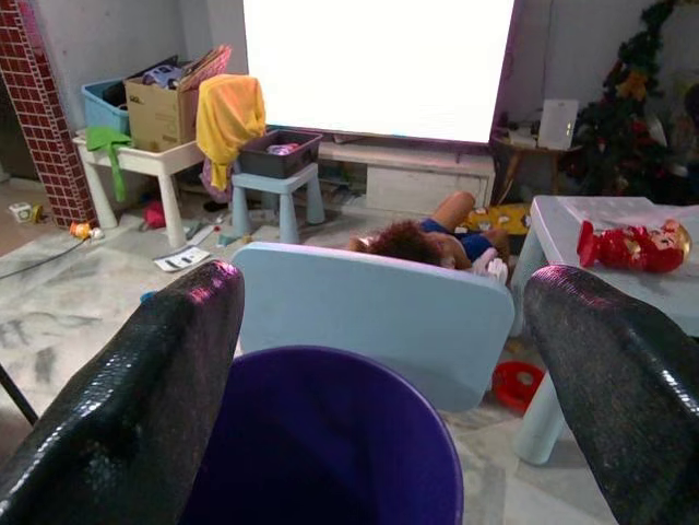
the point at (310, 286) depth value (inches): 23
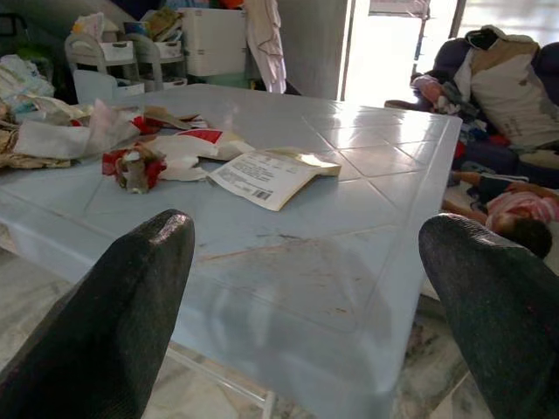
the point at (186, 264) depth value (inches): 4
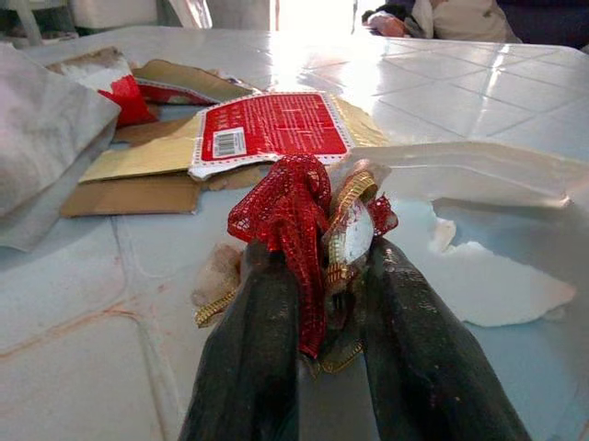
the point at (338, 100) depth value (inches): 10
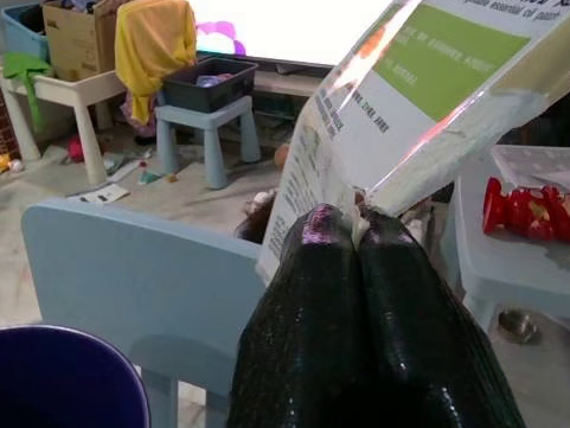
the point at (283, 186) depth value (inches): 7
